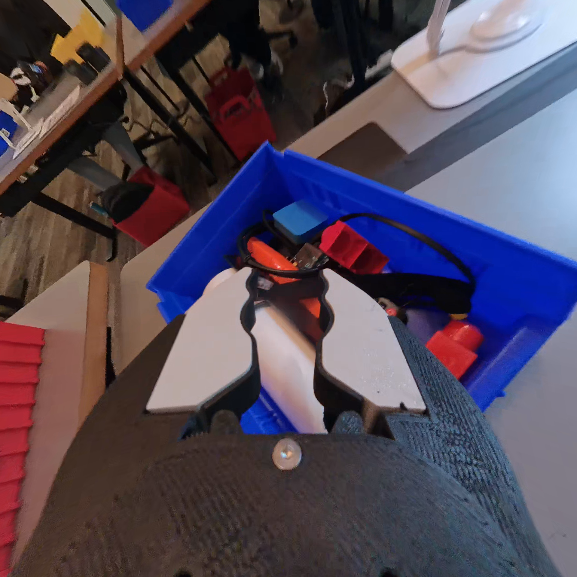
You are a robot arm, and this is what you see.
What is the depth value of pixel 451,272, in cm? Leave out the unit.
19.9
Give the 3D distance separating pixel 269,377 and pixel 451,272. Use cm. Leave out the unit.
17.5
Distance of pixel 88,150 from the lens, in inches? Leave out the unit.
49.1
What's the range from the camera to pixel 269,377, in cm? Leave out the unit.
20.6
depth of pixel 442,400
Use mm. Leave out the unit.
64
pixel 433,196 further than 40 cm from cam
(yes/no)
no
